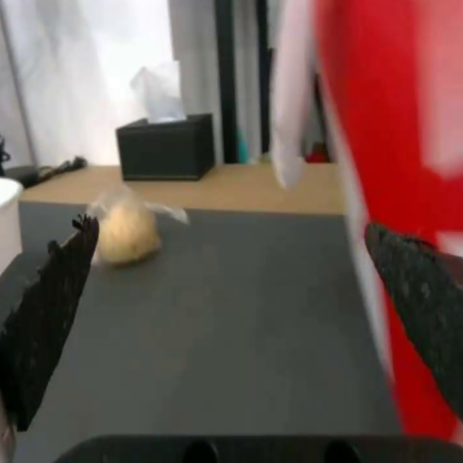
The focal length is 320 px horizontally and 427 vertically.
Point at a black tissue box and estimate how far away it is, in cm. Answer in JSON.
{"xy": [173, 149], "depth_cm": 70.5}
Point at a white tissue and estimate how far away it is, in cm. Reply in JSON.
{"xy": [156, 84], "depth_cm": 72.4}
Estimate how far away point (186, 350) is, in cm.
29.9
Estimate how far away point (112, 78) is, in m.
0.848
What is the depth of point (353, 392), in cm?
24.2
